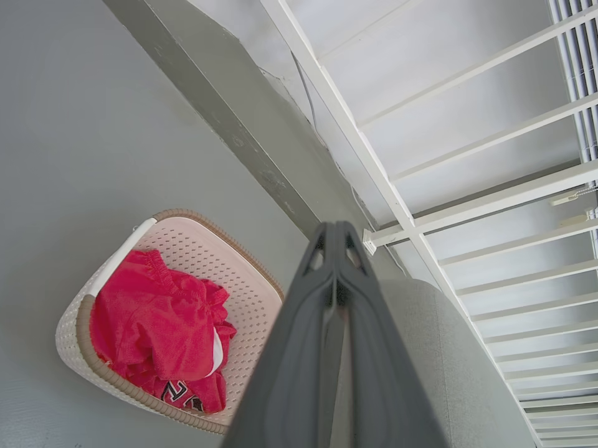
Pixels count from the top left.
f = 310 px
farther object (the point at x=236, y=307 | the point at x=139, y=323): The point at x=236, y=307.
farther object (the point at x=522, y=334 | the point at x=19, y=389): The point at x=522, y=334.
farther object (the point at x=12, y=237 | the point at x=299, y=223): The point at x=299, y=223.
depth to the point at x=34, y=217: 39.3 cm.
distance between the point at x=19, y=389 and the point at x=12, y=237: 17.1 cm.
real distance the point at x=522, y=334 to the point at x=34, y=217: 153.3 cm.
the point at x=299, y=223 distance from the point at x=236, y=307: 34.3 cm.
